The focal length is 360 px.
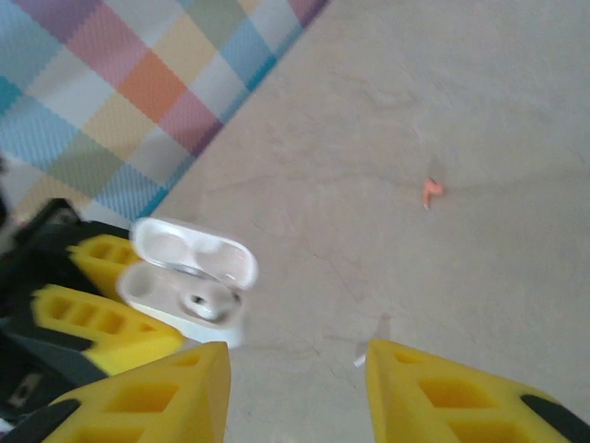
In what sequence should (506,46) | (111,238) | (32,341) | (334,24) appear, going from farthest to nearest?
(334,24) > (506,46) > (111,238) > (32,341)

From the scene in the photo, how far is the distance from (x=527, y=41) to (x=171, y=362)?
0.515m

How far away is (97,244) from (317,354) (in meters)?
0.259

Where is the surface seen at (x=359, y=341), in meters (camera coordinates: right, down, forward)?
(0.067, 0.116, 0.356)

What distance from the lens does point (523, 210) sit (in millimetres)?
334

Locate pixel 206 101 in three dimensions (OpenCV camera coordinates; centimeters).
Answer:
(-15.9, -23.2, 68.8)

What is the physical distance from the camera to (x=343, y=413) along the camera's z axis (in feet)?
1.089

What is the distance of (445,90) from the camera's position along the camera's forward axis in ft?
1.462

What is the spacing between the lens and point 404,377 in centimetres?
6.9

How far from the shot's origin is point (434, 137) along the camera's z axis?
0.421 meters

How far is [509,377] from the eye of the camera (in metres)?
0.282

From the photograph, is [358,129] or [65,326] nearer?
[65,326]

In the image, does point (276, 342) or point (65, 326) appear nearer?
point (65, 326)

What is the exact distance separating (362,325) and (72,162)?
527 mm

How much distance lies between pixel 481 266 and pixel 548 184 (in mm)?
100

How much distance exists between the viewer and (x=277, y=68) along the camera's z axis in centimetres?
66.8

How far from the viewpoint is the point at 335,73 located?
572mm
